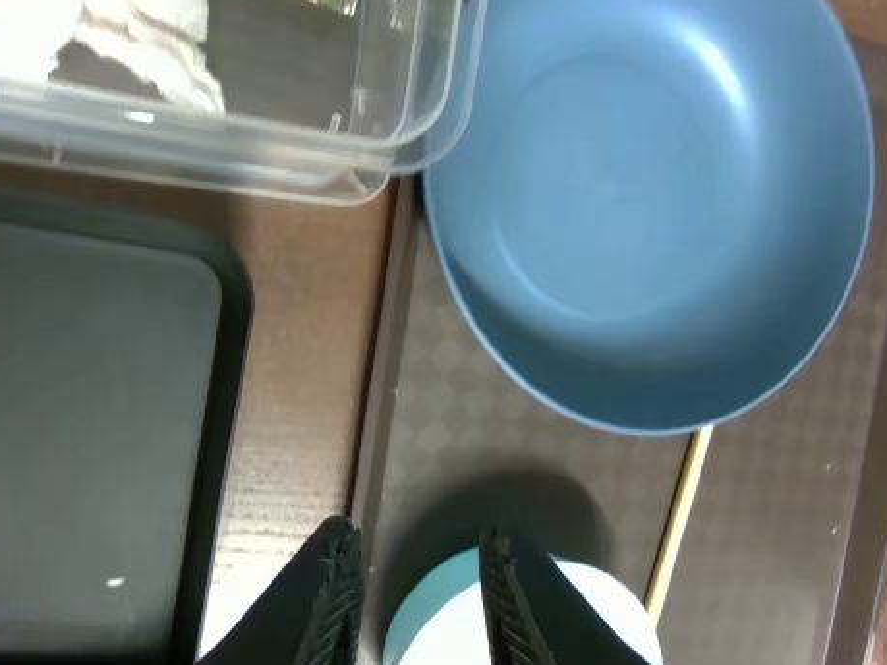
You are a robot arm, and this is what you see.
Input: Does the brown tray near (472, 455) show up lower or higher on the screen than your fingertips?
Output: higher
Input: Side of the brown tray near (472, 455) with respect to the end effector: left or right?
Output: right
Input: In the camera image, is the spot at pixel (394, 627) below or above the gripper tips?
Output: below
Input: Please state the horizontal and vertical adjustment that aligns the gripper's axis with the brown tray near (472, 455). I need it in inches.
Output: right by 1.0; down by 3.9
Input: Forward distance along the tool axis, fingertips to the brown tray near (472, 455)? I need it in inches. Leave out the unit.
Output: 6.0
